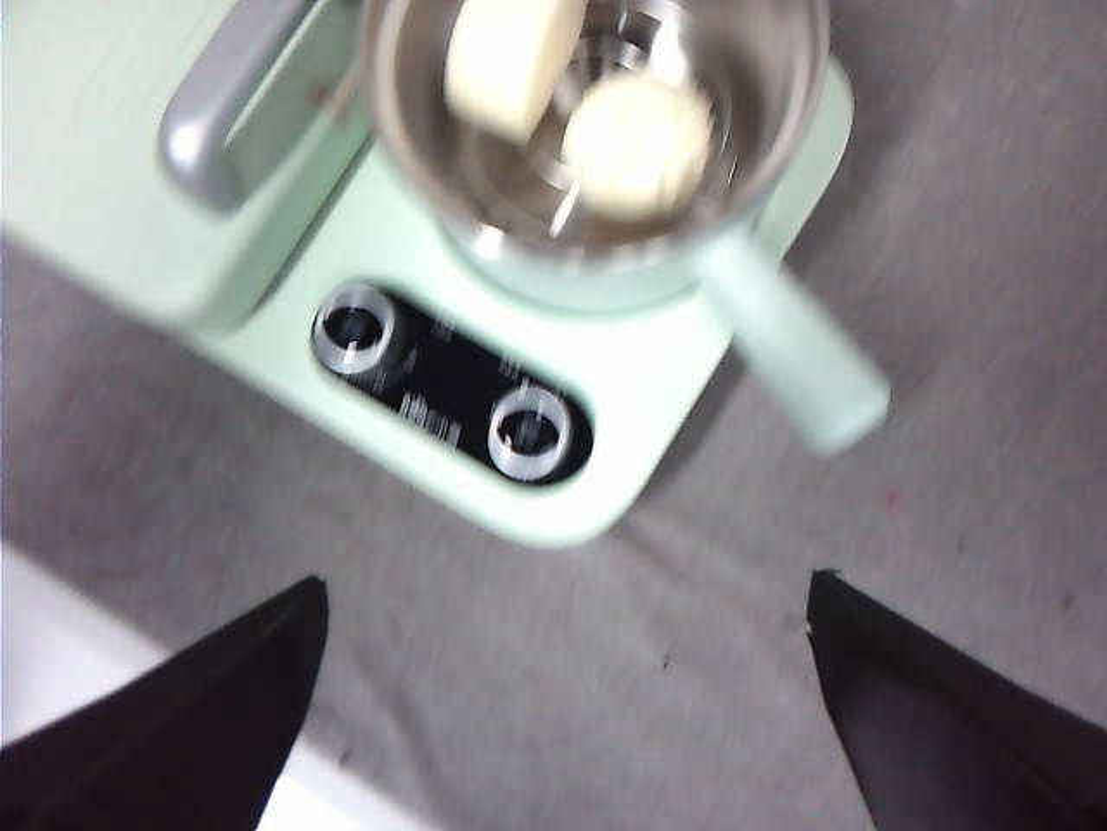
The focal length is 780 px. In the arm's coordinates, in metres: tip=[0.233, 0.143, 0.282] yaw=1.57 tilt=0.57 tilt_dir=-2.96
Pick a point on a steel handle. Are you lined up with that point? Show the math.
Steel handle: at (255, 33)
Spot straight below the gripper: (626, 573)
Offset right in the image ≈ -0.129 m
Offset up in the image ≈ 0.193 m
Image right, in the arm's axes = (cos(yaw), sin(yaw)) = (cos(1.57), sin(1.57)) = (0.001, 1.000)
Image up, in the arm's axes = (-sin(yaw), cos(yaw)) = (-1.000, 0.001)
Move = offset right · image right + offset up · image up = -0.129 · (0.001, 1.000) + 0.193 · (-1.000, 0.001) = (-0.193, -0.129) m
Target = tip + move = (0.233, 0.143) + (-0.193, -0.129) = (0.040, 0.014) m
Distance to move = √((-0.193)² + (-0.129)²) = 0.232 m
Lined up (within 0.02 m)? 0.232 ≥ 0.02, so no
